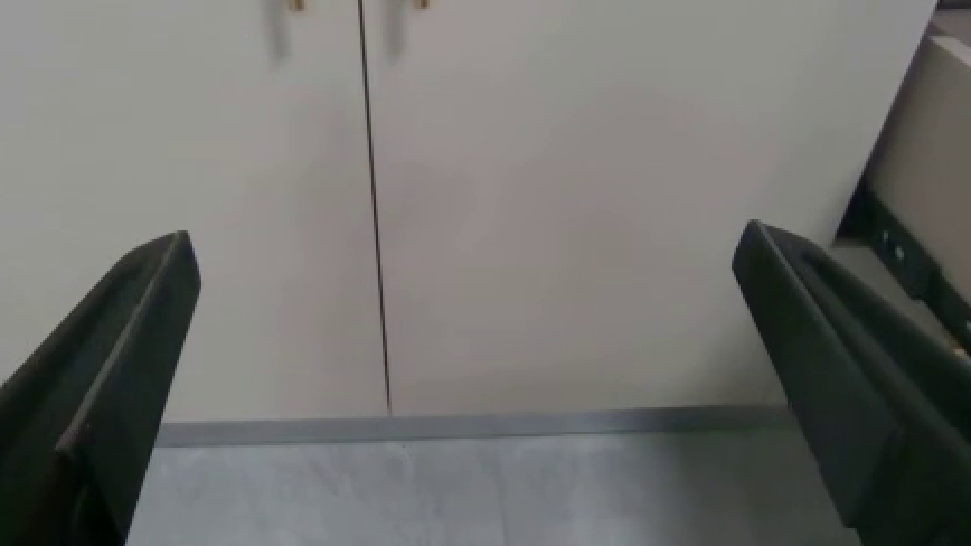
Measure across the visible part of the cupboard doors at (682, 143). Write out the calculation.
True span ≈ 39.0 cm
Edge pixels: (374, 143), (871, 143)
Span in the image = 871 - 374 = 497 px
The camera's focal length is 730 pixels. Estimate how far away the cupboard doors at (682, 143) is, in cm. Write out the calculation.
Depth = focal length × true span / span in the image = 730 × 39.0 / 497 = 57.3 cm
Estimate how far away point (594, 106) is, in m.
0.54
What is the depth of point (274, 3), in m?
0.48
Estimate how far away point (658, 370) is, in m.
0.74
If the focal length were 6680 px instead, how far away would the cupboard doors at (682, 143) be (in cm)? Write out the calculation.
Depth = focal length × true span / span in the image = 6680 × 39.0 / 497 = 524.2 cm
